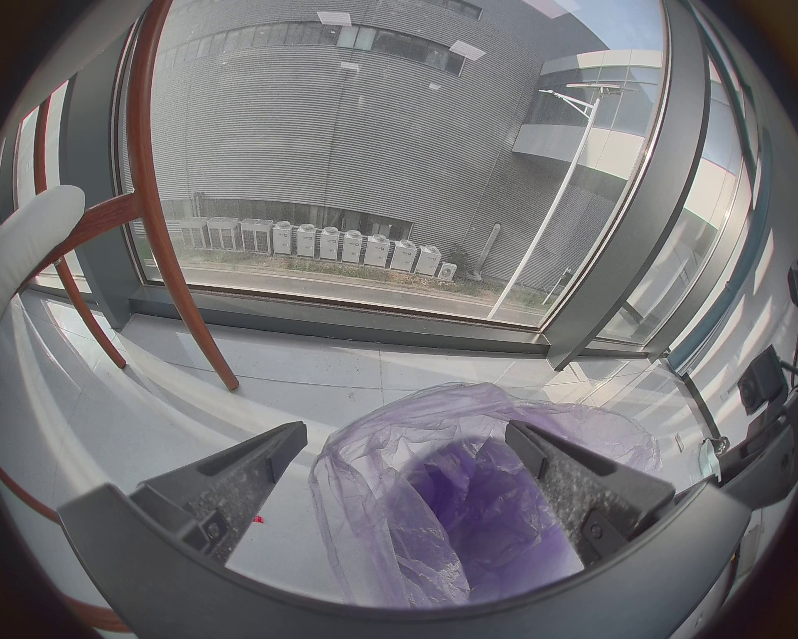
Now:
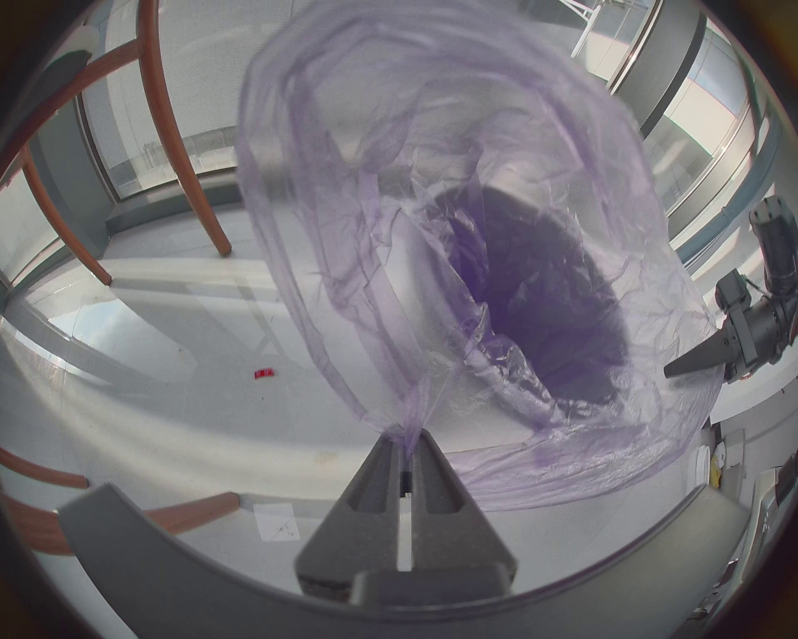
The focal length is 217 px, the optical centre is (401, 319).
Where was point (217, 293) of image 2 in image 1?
[220, 429]
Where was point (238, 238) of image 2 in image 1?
[247, 372]
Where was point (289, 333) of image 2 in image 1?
[281, 488]
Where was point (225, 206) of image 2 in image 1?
[240, 331]
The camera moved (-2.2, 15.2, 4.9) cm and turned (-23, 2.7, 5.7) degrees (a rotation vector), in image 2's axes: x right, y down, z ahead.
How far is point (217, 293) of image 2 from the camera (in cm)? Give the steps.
Same point in image 1: (220, 429)
Lens distortion: too large to triangulate
Estimated depth ≈ 30.8 cm
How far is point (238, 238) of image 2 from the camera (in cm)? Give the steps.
Same point in image 1: (247, 372)
Lens distortion: too large to triangulate
Estimated depth ≈ 36.1 cm
